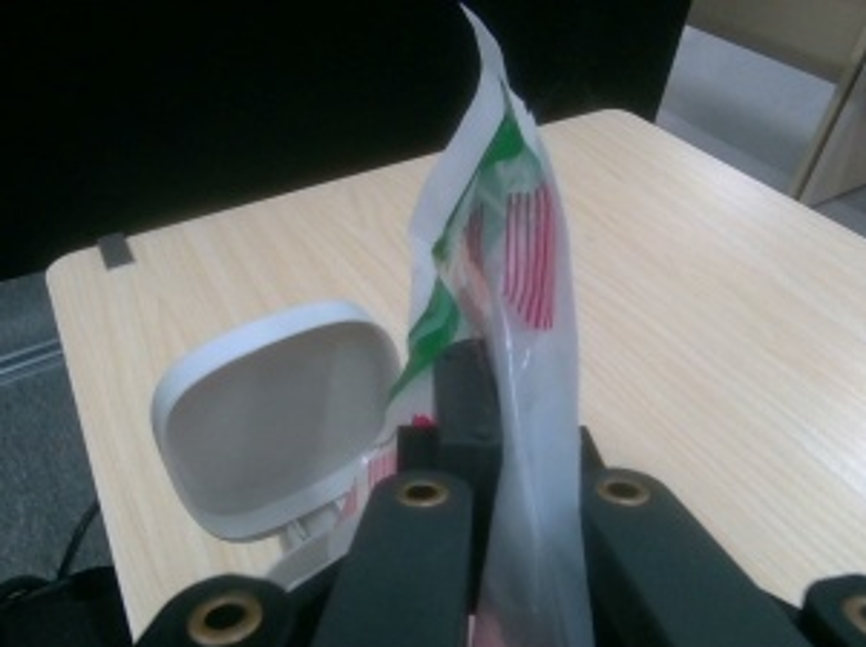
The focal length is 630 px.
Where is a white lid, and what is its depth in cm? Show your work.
Pixel: (277, 412)
Endpoints: (168, 473), (395, 360)
Span in pixels = sqrt((395 - 168)^2 + (473 - 360)^2) = 254 px
True span ≈ 7.3 cm
Distance = focal length * true span / span in pixels = 630 * 7.3 / 254 = 18.1 cm
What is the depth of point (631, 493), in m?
0.074
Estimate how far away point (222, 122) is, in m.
1.043
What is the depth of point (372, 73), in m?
1.090
